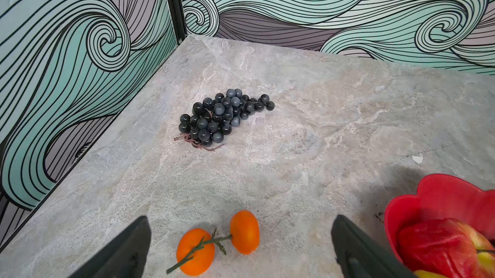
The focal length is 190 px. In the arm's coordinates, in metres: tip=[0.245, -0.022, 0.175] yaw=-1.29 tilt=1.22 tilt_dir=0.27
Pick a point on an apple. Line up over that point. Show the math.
Apple: pixel (439, 244)
Spot straight below the gripper: (236, 271)
Offset right in the picture ~ 0.199 m
Offset up in the picture ~ 0.009 m
Picture right, in the arm's axes = (cos(yaw), sin(yaw)) = (cos(-1.29), sin(-1.29)) = (0.277, -0.961)
Picture up, in the arm's axes = (-sin(yaw), cos(yaw)) = (0.961, 0.277)
Move = offset right * picture right + offset up * picture up = 0.199 * (0.277, -0.961) + 0.009 * (0.961, 0.277) = (0.064, -0.189) m
New position = tip + move = (0.245, -0.022) + (0.064, -0.189) = (0.309, -0.211) m
Length of the move = sqrt(0.064**2 + (-0.189)**2) = 0.200 m
Already lined up (within 0.02 m)? 0.200 >= 0.02, so no
